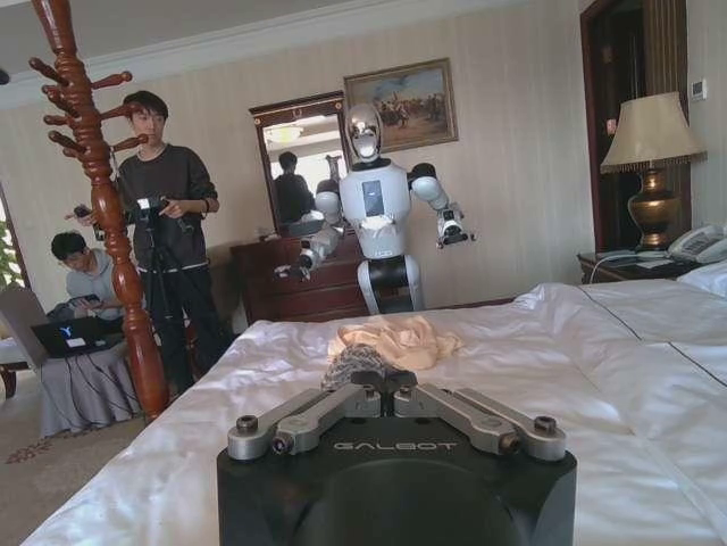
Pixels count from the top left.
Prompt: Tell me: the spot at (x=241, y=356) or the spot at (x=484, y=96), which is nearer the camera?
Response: The spot at (x=241, y=356)

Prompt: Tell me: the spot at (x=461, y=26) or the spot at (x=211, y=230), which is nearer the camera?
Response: The spot at (x=461, y=26)

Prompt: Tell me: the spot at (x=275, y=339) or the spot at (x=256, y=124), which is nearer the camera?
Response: The spot at (x=275, y=339)

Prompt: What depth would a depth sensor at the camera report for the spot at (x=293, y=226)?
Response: 3.62 meters

